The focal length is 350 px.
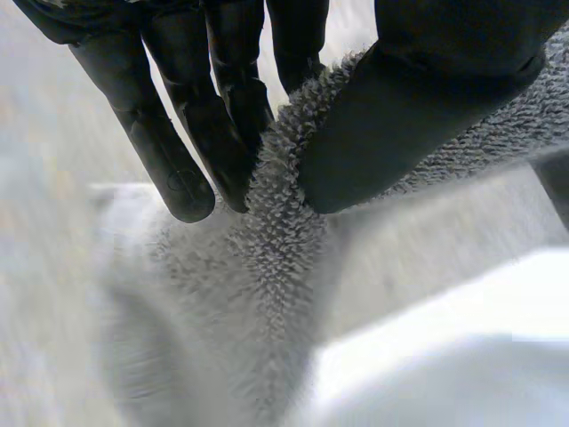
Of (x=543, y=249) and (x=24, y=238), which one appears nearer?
(x=24, y=238)

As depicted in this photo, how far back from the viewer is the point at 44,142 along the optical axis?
0.556 metres

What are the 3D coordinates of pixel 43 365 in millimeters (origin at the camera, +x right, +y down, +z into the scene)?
(-385, 236, 549)

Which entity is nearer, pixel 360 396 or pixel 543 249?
pixel 360 396

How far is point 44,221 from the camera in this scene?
1.821 feet

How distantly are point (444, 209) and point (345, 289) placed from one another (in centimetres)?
28.5

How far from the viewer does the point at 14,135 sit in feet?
1.792

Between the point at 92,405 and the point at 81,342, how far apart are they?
0.346ft

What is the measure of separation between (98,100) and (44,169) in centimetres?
14.1

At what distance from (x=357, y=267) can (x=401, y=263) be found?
3.94 inches

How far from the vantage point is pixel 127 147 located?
0.587 m

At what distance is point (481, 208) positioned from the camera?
0.781m

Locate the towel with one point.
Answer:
[268,294]

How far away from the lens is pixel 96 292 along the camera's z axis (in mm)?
568

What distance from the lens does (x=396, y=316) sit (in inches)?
28.22

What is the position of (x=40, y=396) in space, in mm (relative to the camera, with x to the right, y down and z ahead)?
(-387, 285, 547)

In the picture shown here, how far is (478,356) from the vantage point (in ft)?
1.799

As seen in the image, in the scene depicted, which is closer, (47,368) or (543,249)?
(47,368)
